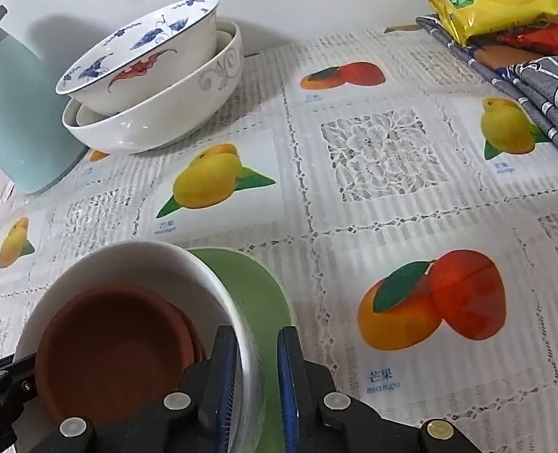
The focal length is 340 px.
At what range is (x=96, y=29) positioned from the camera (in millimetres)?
333

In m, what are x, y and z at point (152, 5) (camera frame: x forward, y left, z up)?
(0.331, 0.148, 0.276)

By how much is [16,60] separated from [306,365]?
401 mm

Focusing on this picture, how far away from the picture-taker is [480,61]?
0.27 m

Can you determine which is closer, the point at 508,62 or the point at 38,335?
the point at 38,335

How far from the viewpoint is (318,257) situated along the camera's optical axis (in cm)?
19.5

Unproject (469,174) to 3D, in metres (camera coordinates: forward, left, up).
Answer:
(0.206, -0.132, 0.038)

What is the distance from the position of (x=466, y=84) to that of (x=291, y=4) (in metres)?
0.23

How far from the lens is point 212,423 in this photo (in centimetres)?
7.1

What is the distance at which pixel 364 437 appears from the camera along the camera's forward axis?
0.06 metres

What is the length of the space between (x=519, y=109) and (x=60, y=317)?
35.1 centimetres

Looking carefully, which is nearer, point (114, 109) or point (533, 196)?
point (533, 196)

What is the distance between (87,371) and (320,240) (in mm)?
145

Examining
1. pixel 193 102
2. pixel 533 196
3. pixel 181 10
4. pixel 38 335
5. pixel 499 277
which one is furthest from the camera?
pixel 181 10

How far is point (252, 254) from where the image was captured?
0.674ft

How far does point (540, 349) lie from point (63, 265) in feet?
1.13

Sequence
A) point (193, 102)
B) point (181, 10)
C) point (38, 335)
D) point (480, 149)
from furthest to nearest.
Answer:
1. point (181, 10)
2. point (193, 102)
3. point (480, 149)
4. point (38, 335)

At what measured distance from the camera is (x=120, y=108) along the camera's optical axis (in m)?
0.26

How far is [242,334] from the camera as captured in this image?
0.10m

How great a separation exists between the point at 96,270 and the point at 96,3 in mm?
371

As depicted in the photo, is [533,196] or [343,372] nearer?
[343,372]

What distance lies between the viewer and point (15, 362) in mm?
108

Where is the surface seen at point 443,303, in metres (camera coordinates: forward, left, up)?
(0.160, -0.087, -0.039)
